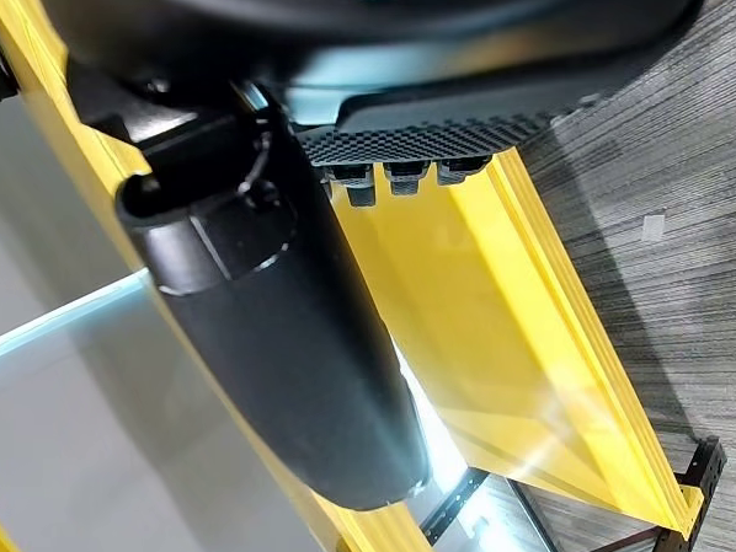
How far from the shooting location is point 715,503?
27.74 inches

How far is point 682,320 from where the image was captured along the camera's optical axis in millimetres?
625

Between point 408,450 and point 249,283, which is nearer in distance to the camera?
point 249,283

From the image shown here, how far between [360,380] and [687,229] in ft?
2.292

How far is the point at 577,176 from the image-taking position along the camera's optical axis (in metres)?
0.654

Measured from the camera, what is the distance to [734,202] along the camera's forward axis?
0.513m

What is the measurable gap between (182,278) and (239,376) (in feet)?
0.075

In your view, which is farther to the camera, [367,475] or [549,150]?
[549,150]

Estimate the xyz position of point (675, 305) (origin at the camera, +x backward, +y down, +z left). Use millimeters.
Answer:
(-623, 50, -518)

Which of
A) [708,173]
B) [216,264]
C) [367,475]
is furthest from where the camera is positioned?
[708,173]

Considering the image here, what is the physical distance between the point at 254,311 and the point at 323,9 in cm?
4.3

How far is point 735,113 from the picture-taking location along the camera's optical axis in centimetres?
47.6

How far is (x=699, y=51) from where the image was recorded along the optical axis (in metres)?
0.479

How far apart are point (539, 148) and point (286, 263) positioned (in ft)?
2.421

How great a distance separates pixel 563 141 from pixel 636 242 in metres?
0.211

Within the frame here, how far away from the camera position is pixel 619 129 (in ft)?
1.903

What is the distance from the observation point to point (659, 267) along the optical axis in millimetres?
618

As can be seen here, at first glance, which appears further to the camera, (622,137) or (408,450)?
(622,137)

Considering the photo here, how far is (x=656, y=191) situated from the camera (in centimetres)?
57.7

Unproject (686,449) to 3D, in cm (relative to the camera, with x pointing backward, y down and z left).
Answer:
(-70.6, 33.9, -62.1)

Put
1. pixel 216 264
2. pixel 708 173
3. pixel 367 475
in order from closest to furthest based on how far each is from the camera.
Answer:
pixel 216 264
pixel 367 475
pixel 708 173

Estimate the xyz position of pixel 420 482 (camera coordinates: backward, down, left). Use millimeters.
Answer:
(-102, 58, -15)
